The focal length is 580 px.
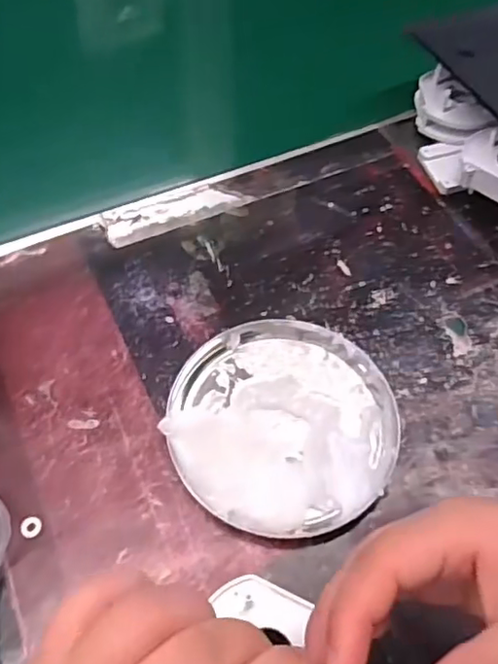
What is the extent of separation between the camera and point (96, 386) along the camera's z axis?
1.149 ft

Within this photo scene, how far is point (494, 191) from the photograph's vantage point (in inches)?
16.19

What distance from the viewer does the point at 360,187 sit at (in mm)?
445

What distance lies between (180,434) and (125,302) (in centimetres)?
11.0

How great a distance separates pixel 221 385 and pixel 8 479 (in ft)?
0.431

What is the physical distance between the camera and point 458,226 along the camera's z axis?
1.405 feet

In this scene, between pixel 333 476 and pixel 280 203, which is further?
pixel 280 203

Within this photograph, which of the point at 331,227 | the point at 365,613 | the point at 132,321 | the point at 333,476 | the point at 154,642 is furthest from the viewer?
the point at 331,227

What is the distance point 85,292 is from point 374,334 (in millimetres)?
193

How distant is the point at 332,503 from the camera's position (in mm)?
315

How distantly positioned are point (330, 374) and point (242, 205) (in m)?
0.149

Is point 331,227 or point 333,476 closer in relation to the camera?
point 333,476

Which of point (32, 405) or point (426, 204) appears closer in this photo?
point (32, 405)

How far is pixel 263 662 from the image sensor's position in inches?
6.62

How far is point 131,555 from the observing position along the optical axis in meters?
0.300

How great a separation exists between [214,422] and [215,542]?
0.063 meters

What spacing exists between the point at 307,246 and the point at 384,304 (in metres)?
0.068

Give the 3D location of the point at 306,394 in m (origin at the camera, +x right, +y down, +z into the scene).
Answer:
(0.035, 0.037, 0.350)

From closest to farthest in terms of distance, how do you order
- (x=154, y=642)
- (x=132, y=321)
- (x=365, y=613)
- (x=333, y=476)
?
(x=154, y=642) → (x=365, y=613) → (x=333, y=476) → (x=132, y=321)

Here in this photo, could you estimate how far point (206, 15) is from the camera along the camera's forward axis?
32.76 inches

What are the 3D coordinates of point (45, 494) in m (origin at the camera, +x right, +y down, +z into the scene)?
(-0.112, 0.089, 0.315)

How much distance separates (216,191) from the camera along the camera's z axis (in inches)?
17.33

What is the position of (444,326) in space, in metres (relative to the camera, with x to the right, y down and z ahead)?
(0.126, -0.004, 0.379)
